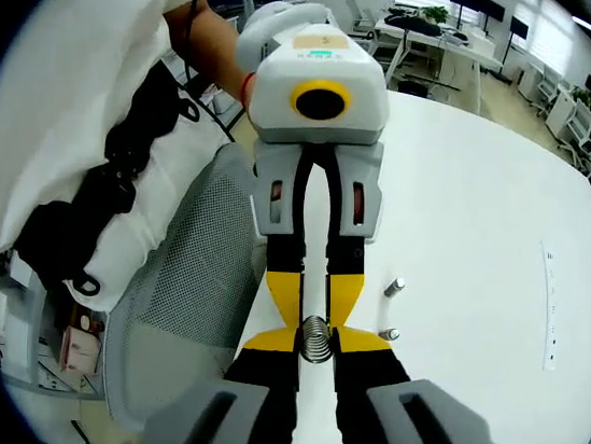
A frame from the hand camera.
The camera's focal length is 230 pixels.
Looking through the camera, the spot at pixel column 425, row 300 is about 11.5 in away.
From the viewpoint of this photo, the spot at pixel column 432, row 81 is 78.5 in away.
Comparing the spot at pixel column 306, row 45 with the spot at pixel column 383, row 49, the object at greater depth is the spot at pixel column 383, row 49.
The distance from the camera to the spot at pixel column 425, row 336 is 10.3 in.
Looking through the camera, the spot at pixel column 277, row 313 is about 12.6 in away.
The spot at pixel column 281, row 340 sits 3.6 in from the camera.
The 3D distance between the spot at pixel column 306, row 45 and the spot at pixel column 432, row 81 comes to 118.0 in.
